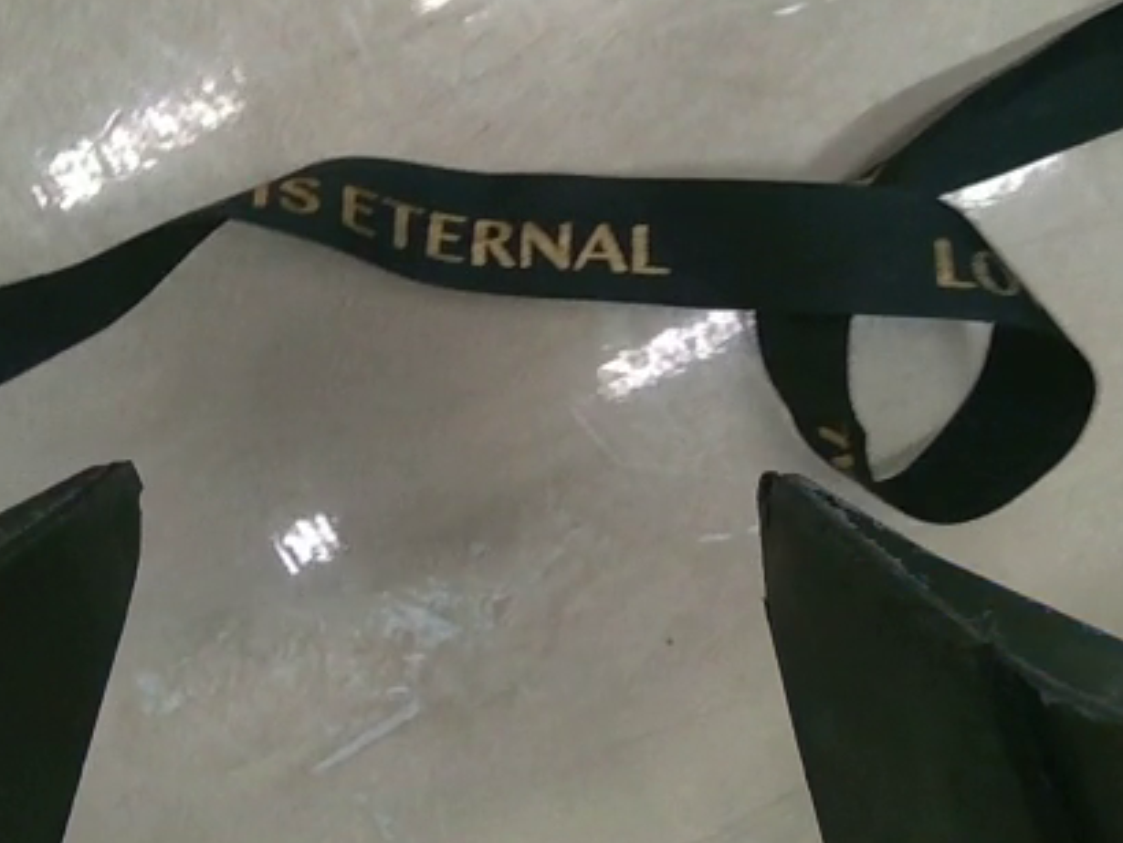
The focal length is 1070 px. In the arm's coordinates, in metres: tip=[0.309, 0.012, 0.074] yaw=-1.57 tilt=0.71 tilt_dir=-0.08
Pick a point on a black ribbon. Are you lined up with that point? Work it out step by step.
Black ribbon: pixel (812, 258)
Going straight down, the gripper lands at: (436, 398)
Offset right in the picture: about 0.066 m
Offset up in the picture: about 0.029 m
Picture right, in the arm's axes = (cos(yaw), sin(yaw)) = (cos(-1.57), sin(-1.57)) = (0.001, -1.000)
Picture up, in the arm's axes = (-sin(yaw), cos(yaw)) = (1.000, 0.001)
Move = offset right * picture right + offset up * picture up = 0.066 * (0.001, -1.000) + 0.029 * (1.000, 0.001) = (0.029, -0.066) m
New position = tip + move = (0.309, 0.012) + (0.029, -0.066) = (0.338, -0.054) m
Distance to move = sqrt(0.029^2 + (-0.066)^2) = 0.072 m
Lined up (within 0.02 m)? 0.072 >= 0.02, so no
